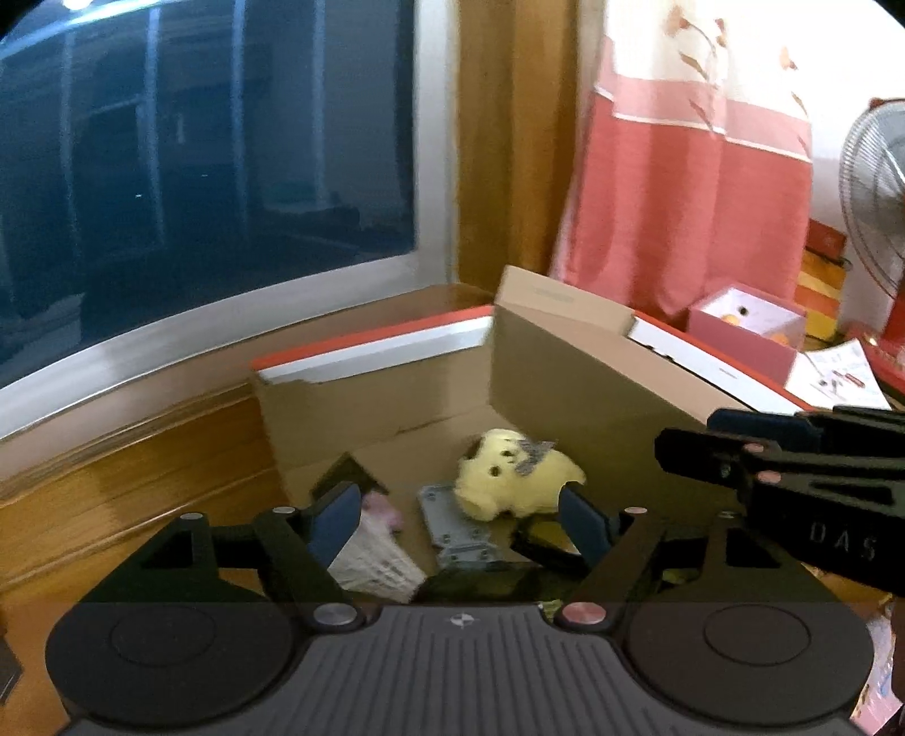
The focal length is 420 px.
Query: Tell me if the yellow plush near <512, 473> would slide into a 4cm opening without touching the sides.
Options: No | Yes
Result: No
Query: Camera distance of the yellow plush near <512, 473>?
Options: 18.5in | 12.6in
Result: 12.6in
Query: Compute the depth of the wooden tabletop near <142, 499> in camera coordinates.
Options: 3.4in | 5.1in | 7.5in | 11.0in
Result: 11.0in
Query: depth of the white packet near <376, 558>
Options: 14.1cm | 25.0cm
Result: 25.0cm
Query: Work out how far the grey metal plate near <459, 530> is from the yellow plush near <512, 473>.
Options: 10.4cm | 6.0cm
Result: 6.0cm
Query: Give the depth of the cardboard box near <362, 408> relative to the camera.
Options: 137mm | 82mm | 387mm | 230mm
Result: 387mm
